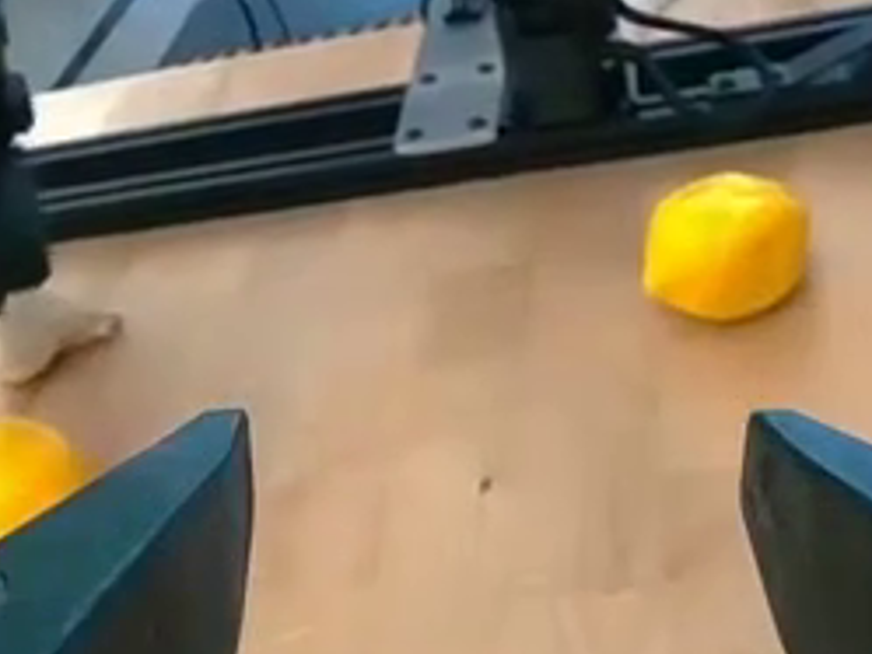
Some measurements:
### Is the breadth of the yellow lemon near (730, 229) smaller than 3 cm?
no

### What's the depth of the yellow lemon near (730, 229) in this frame in centimeters?
40.1

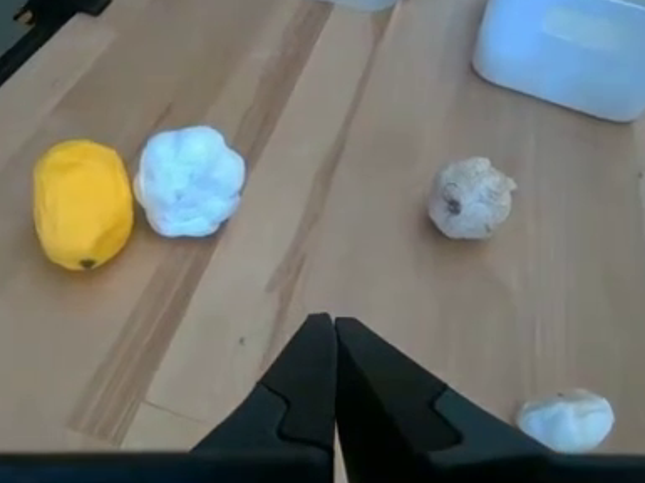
### Is the breadth of the garlic bulb near (473, 186) smaller than 9 cm?
yes

### What's the depth of the garlic bulb near (473, 186) in this frame in centimeters?
28.1

